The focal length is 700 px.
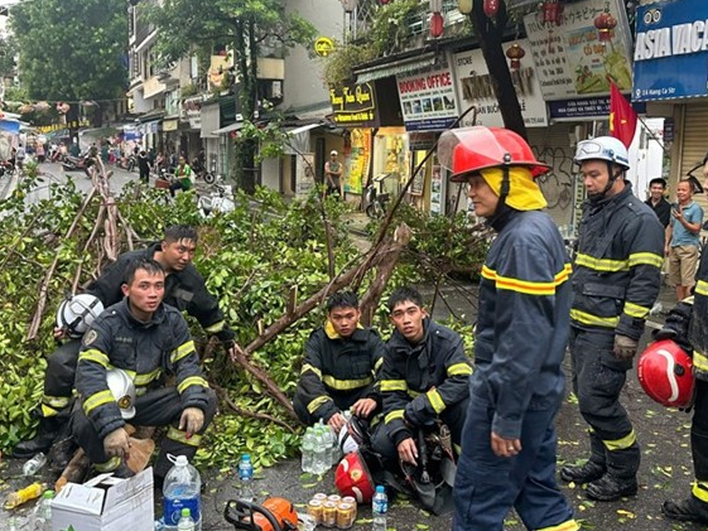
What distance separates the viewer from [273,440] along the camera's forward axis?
5074 mm

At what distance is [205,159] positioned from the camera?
137ft

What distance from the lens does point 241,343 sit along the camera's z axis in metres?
6.28

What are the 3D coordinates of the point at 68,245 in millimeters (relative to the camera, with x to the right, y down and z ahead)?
(-2905, -215, 7212)

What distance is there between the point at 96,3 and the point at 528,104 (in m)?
38.9

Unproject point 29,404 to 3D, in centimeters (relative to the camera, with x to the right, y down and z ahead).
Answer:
(-236, 100, 524)

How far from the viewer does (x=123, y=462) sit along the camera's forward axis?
163 inches

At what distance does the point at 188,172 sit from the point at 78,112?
43233 mm

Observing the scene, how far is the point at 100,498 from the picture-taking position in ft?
10.0

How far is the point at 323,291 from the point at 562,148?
9.59 m

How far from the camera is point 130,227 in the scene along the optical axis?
7.82 meters

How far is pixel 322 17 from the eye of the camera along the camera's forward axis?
1106 inches

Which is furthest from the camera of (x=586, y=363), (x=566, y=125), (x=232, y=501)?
(x=566, y=125)

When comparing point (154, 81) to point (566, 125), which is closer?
point (566, 125)

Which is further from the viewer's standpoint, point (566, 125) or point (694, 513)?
point (566, 125)

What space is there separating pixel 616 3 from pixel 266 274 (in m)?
7.41

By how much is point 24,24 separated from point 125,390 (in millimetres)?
49149

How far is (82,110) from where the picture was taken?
5730 cm

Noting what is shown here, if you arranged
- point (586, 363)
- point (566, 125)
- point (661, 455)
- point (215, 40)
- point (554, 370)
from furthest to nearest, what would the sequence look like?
point (215, 40)
point (566, 125)
point (661, 455)
point (586, 363)
point (554, 370)

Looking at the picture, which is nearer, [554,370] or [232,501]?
[554,370]

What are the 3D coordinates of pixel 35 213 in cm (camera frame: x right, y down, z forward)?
(-374, -62, 831)

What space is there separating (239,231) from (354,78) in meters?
11.7

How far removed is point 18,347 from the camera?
599 cm
